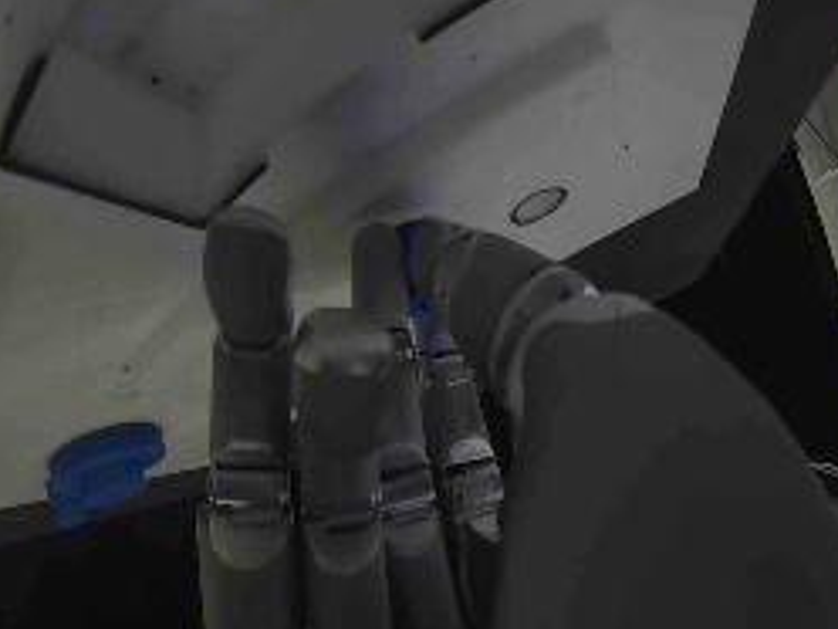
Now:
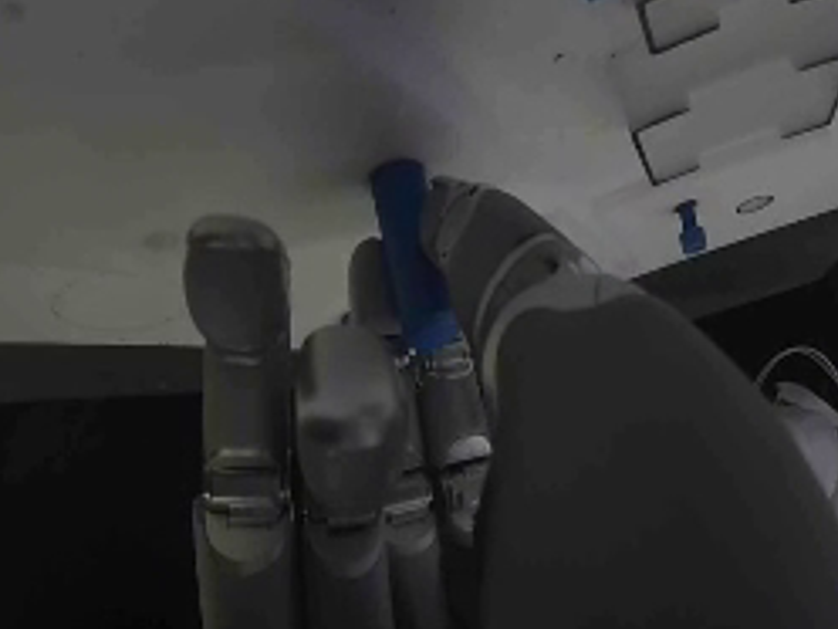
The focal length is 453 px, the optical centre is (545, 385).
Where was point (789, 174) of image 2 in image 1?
[571, 145]
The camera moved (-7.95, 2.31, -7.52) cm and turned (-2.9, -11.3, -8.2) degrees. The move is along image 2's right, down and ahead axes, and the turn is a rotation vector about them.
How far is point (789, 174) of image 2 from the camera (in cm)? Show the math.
Match in image 1: (571, 145)
Lens distortion: too large to triangulate
Depth by eye ~ 19.8 cm
